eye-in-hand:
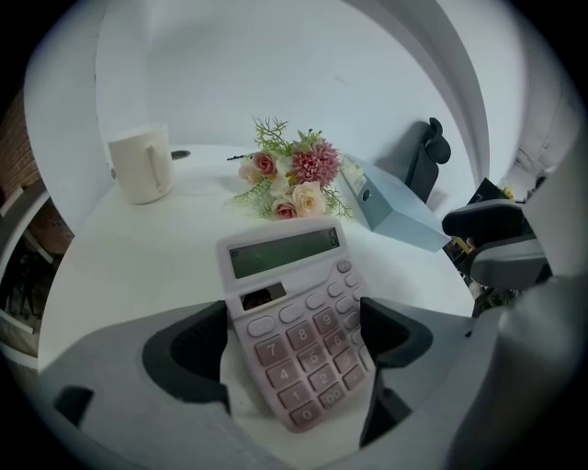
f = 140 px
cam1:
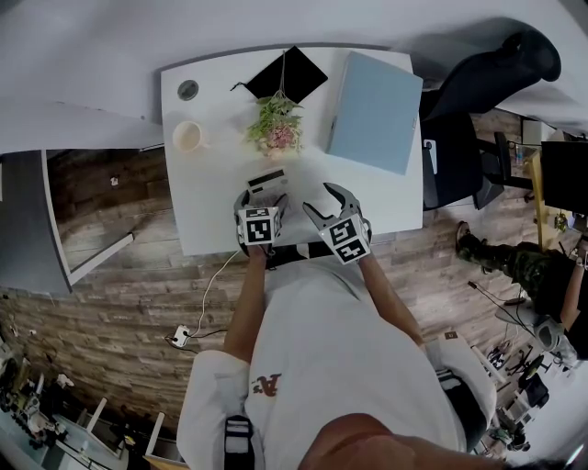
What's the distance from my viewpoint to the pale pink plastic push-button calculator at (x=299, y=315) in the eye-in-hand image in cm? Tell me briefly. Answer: Approximately 8.7 centimetres.
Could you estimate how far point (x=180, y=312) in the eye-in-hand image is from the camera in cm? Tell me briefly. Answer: Looks like 6.3 centimetres.
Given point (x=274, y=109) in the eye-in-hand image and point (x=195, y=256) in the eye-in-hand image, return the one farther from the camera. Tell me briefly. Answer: Point (x=274, y=109) in the eye-in-hand image is the more distant one.
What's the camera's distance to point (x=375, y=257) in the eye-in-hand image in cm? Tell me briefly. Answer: Approximately 18.8 centimetres.
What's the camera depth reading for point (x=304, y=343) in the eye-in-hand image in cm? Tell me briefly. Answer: Roughly 7.8 centimetres from the viewpoint.
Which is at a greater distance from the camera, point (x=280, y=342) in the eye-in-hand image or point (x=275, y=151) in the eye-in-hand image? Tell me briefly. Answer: It's point (x=275, y=151) in the eye-in-hand image.
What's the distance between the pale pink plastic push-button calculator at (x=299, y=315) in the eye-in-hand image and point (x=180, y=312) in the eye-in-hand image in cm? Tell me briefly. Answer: 7.7 centimetres
